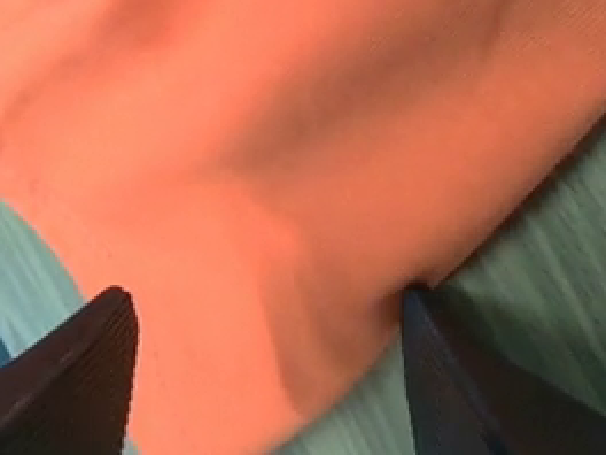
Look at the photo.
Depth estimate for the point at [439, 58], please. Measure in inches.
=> 4.7 in
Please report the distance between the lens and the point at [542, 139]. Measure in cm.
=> 11.6 cm
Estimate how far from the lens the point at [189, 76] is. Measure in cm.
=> 15.4 cm
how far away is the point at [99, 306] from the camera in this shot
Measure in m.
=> 0.136 m
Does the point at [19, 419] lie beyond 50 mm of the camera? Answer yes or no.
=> yes
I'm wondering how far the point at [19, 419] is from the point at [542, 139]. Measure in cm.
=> 7.1 cm
